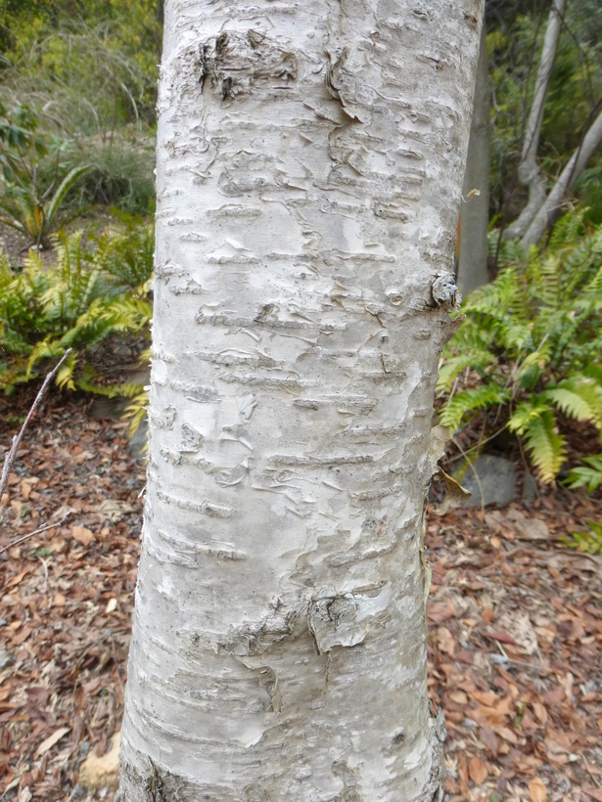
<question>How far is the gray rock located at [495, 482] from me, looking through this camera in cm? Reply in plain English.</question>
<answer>The picture puts the gray rock located at [495, 482] at a depth of 134 cm.</answer>
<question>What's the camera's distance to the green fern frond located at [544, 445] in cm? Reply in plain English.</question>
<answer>From the look of it, the green fern frond located at [544, 445] is 121 cm from the camera.</answer>
